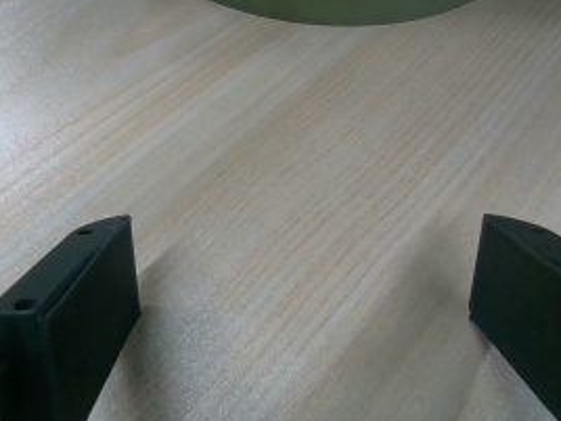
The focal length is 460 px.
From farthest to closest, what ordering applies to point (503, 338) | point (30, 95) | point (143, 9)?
point (143, 9), point (30, 95), point (503, 338)

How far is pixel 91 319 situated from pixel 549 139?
5.22 inches

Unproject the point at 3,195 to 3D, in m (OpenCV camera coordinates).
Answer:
(-0.074, -0.004, 0.119)

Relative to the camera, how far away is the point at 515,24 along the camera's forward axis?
16.0cm

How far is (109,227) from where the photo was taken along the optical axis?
3.35 inches

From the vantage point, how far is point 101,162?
125 mm

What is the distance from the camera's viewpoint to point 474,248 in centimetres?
11.7

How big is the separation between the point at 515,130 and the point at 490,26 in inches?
1.82

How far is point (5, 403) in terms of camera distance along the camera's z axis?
0.06m

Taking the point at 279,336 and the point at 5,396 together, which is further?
the point at 279,336

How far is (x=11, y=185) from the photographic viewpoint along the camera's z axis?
12.1cm

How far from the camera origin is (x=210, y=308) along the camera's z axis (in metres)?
0.11

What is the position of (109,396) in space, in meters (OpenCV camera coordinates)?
(-0.037, 0.040, 0.096)

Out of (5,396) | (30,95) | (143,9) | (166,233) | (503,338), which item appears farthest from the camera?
(143,9)

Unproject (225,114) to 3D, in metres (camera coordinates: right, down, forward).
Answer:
(-0.017, -0.029, 0.135)

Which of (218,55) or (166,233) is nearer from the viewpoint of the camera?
(166,233)

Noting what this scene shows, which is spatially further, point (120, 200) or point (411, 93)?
point (411, 93)

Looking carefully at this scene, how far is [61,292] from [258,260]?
0.05 meters

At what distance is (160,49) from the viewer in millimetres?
147

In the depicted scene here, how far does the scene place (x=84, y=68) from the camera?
0.14 m

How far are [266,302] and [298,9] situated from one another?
9.8 centimetres

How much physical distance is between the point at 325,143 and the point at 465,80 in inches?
2.09

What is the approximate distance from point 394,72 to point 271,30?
4.4cm
